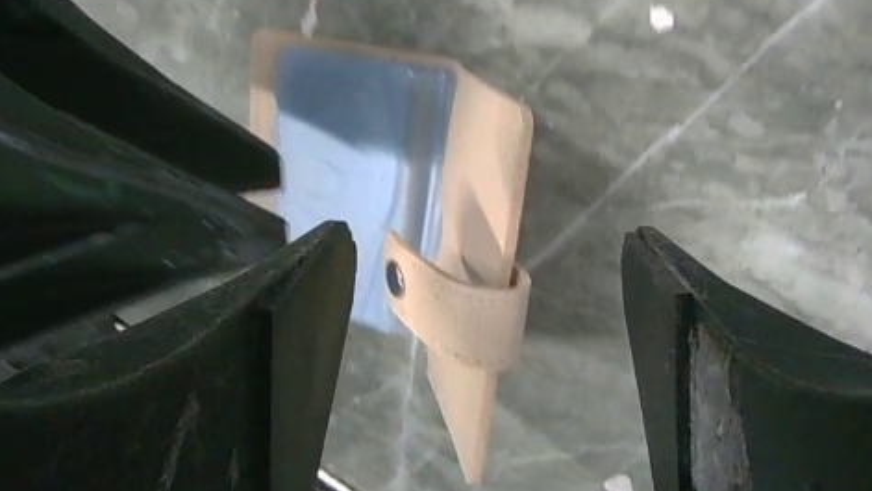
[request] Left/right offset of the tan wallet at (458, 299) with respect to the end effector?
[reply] Left 0.4 inches
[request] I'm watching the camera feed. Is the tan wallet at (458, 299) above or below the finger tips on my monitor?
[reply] Below
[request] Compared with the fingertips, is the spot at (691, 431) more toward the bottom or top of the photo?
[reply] Bottom
